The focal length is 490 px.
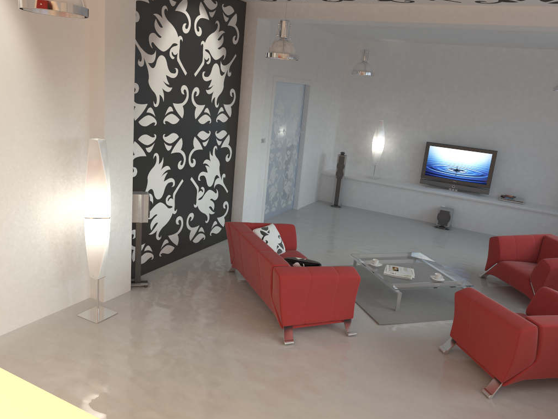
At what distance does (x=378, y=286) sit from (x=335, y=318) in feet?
4.95

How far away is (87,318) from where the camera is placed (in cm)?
484

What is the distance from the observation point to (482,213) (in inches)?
371

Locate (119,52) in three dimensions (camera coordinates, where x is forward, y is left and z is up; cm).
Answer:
(474, 155, 152)

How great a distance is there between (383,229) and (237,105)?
12.2 feet

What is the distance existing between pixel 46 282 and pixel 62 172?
3.57 ft

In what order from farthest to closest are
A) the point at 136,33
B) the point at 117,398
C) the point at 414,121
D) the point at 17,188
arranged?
the point at 414,121 > the point at 136,33 > the point at 17,188 > the point at 117,398

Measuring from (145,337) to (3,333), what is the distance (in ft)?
4.13

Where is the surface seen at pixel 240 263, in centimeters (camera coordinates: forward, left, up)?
(580, 46, -64)

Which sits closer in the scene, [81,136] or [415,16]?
[81,136]

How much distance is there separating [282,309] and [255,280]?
73 cm

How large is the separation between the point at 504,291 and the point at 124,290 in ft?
16.1

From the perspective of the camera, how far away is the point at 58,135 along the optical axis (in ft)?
14.9

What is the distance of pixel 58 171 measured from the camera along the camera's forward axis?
4609 millimetres

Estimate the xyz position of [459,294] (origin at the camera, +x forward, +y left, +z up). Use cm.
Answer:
(471, -174, -82)

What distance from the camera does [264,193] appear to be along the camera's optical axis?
8.46m

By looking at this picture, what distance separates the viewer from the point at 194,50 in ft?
19.9

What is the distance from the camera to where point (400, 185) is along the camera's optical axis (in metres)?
10.1

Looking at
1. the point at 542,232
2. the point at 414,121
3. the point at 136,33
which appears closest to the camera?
the point at 136,33

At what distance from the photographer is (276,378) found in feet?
13.6

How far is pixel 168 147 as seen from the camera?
5968 millimetres

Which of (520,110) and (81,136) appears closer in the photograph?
(81,136)

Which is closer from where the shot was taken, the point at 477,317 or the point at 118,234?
the point at 477,317
